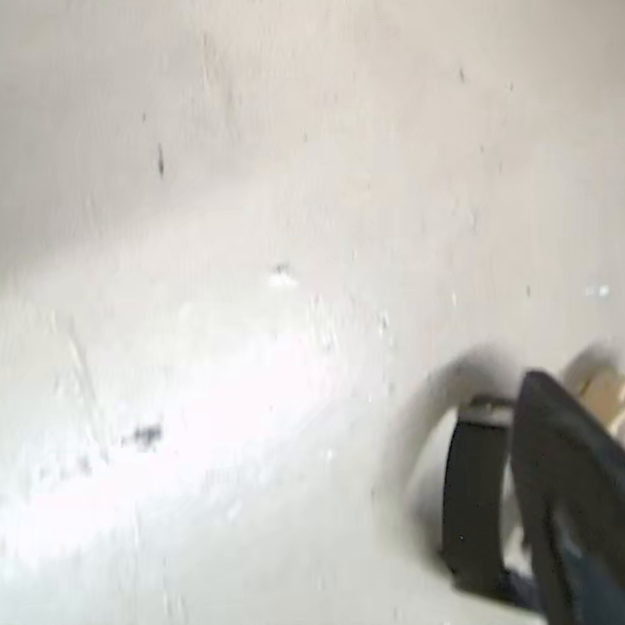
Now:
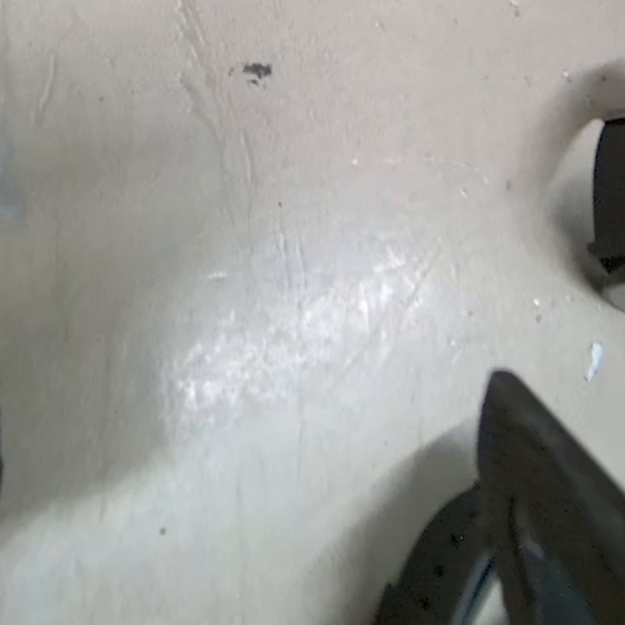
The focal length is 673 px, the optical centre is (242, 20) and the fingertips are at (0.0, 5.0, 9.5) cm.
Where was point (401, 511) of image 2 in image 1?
out of view
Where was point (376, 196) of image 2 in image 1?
[252, 530]
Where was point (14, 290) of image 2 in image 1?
out of view
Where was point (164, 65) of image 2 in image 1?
[61, 449]
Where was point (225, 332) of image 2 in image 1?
out of view
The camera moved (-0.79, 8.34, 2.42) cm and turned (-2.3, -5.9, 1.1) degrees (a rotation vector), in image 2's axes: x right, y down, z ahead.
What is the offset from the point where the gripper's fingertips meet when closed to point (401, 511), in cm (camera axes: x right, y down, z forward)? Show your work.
In image 1: out of view, so can't triangulate
Depth ≈ 15.3 cm
Right of the camera ≈ 3.6 cm
Down from the camera ≈ 10.5 cm
From the fingertips = (right, down, depth) - fingertips = (3.6, 10.5, 15.3) - (0.0, 5.0, 9.5) = (3.6, 5.5, 5.8) cm
Between the fingers? no
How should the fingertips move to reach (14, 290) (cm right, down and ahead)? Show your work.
In image 1: out of view, so can't triangulate
Depth ≈ 13.0 cm
Right of the camera ≈ -4.4 cm
Down from the camera ≈ 4.9 cm
From the fingertips = (right, down, depth) - fingertips = (-4.4, 4.9, 13.0) - (0.0, 5.0, 9.5) = (-4.4, -0.1, 3.5) cm
Between the fingers? no
